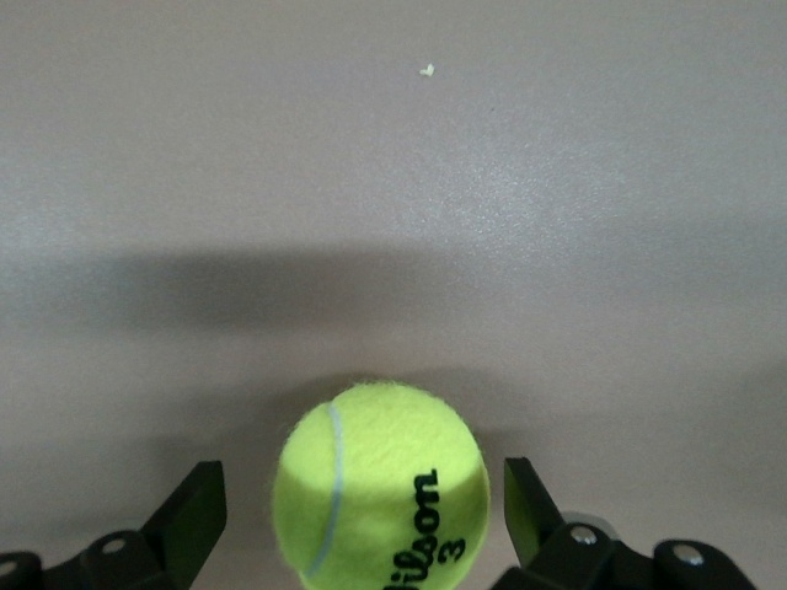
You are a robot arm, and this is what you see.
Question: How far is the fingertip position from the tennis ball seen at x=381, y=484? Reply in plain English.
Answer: The gap from the gripper tips to the tennis ball seen at x=381, y=484 is around 4.4 cm.

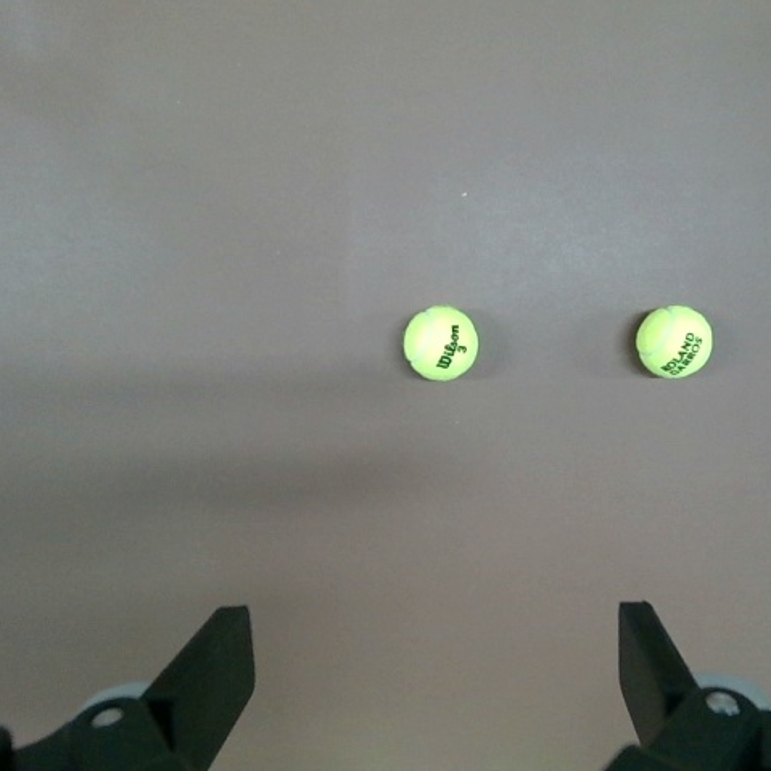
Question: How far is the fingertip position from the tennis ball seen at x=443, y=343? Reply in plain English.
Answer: The gap from the gripper tips to the tennis ball seen at x=443, y=343 is around 38.7 cm.

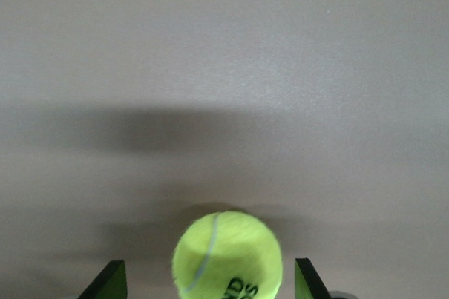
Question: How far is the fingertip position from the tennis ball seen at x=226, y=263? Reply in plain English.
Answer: The gap from the gripper tips to the tennis ball seen at x=226, y=263 is around 1.3 cm.

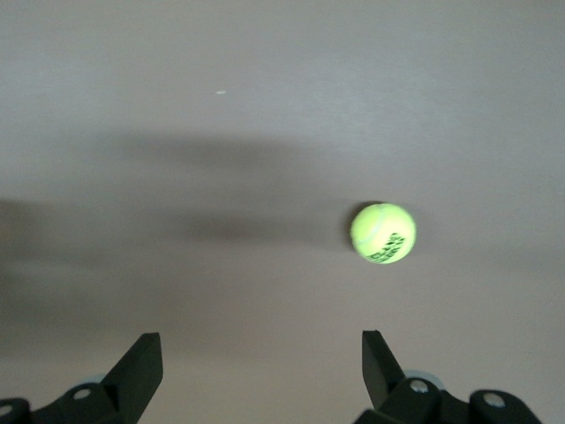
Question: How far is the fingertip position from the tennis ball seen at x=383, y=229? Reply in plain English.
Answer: The gap from the gripper tips to the tennis ball seen at x=383, y=229 is around 23.0 cm.

